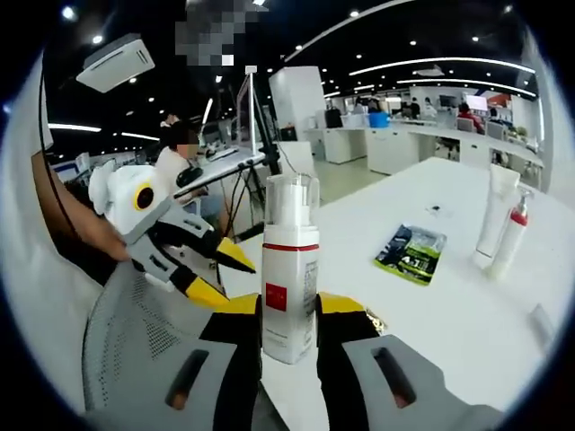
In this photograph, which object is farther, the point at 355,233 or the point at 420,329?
the point at 355,233

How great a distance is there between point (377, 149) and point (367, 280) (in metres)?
2.861

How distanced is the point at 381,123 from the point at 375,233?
2880 millimetres

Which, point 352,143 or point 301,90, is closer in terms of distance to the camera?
point 352,143

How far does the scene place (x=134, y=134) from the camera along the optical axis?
3.394 m

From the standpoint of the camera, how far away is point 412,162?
7.328 feet

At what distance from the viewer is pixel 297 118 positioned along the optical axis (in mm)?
4272

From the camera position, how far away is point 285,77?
384.8 cm

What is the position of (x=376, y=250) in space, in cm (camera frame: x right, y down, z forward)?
(17.3, 7.7, 34.0)

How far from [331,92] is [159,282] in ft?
19.774

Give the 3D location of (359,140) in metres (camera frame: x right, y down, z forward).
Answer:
(1.466, -1.473, 3.546)

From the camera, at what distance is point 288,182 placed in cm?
9.6

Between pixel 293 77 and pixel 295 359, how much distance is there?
5113 mm

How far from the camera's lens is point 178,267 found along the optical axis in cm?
15.5

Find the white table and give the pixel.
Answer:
[467,314]

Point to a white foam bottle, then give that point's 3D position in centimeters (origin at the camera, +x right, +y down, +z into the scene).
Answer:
(289, 278), at (0.0, 3.4, 9.2)

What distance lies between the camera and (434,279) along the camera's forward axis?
23.3 cm

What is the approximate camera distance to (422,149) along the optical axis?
7.561 ft

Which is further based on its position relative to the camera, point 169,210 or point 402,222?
point 402,222
